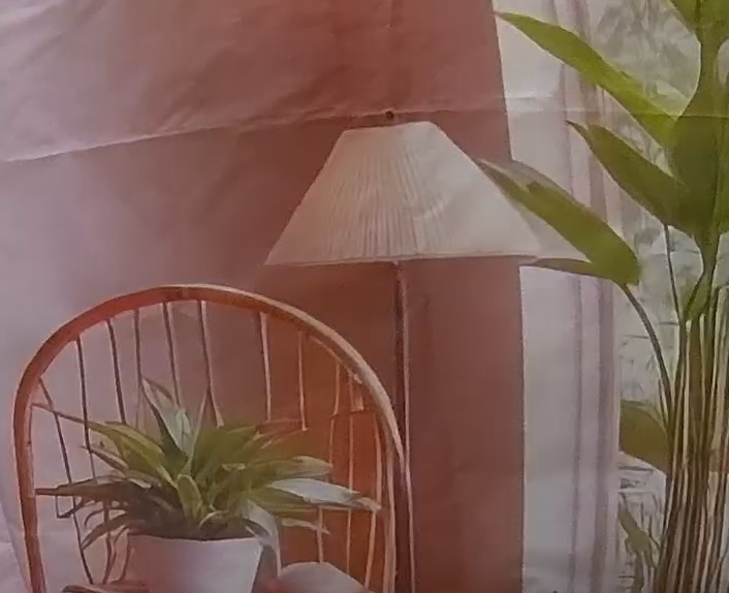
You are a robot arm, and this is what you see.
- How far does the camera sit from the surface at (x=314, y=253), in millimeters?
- 653 mm
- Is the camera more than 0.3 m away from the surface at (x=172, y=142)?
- yes
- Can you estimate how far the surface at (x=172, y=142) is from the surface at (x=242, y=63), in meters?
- 0.091 m
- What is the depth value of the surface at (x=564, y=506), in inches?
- 26.5 in
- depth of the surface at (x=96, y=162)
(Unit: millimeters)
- 653 mm
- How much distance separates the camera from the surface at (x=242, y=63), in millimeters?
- 632 mm
